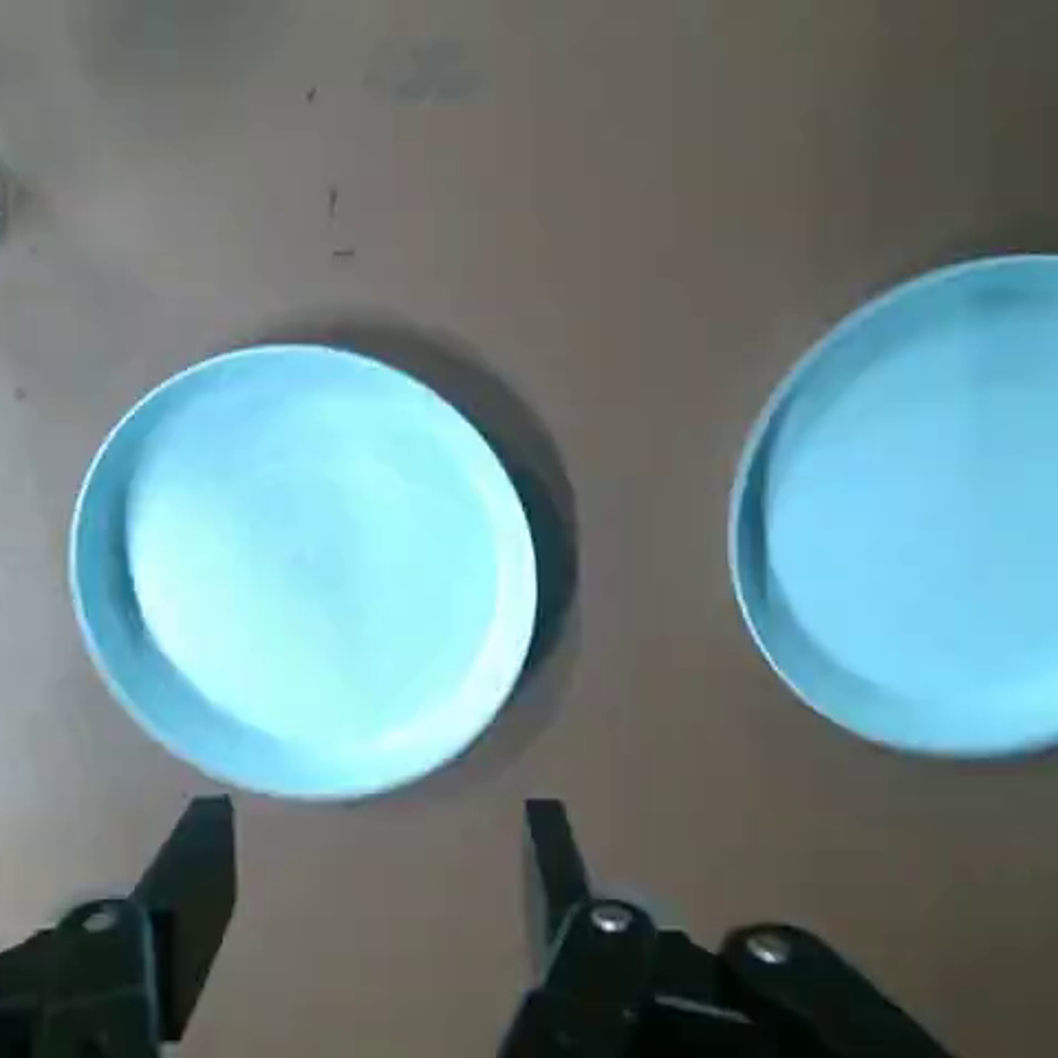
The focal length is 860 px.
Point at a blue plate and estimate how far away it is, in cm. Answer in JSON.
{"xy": [305, 578], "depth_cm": 36.2}
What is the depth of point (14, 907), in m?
0.416
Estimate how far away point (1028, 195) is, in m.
0.309
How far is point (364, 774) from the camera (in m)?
0.371
